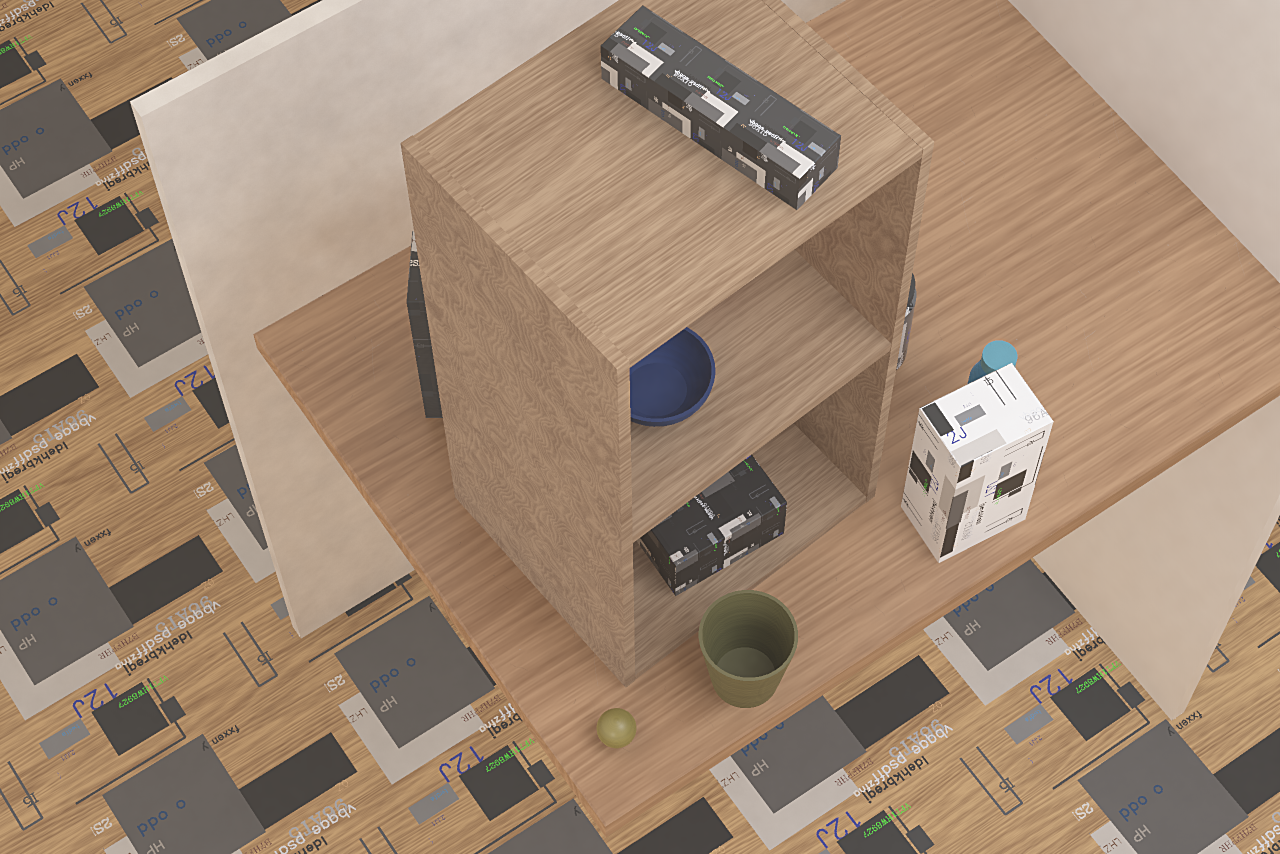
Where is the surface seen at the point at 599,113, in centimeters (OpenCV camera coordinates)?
(-2.9, -22.1, 175.3)

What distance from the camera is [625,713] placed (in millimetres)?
2083

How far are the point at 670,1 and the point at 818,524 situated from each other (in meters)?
0.569

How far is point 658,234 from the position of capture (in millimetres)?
1704

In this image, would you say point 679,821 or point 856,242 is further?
point 679,821

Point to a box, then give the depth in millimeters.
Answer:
[975, 462], 2031 millimeters

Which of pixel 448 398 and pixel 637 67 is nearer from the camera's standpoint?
pixel 637 67

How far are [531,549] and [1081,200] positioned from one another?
25.82 inches

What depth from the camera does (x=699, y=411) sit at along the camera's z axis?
1940 millimetres

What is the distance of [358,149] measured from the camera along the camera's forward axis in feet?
7.824

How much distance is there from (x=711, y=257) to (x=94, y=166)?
1967mm

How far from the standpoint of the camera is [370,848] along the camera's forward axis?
2987mm

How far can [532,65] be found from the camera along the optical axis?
177.4 cm

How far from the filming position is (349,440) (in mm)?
2244

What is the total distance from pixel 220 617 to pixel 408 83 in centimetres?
101.4

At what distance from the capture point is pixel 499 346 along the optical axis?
1.837 m

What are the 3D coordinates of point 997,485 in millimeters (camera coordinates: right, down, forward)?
(302, 49, 2099)

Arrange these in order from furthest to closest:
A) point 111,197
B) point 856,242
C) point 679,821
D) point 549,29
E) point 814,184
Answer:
point 111,197
point 679,821
point 549,29
point 856,242
point 814,184
